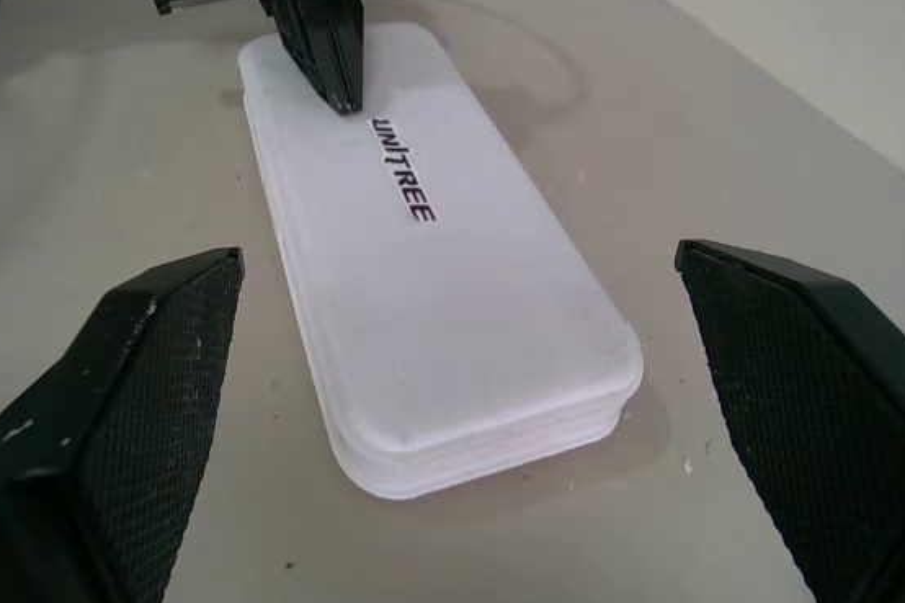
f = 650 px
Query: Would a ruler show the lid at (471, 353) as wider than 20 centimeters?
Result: No.
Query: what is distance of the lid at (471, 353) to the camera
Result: From where the picture was taken, the lid at (471, 353) is about 17.4 centimeters away.
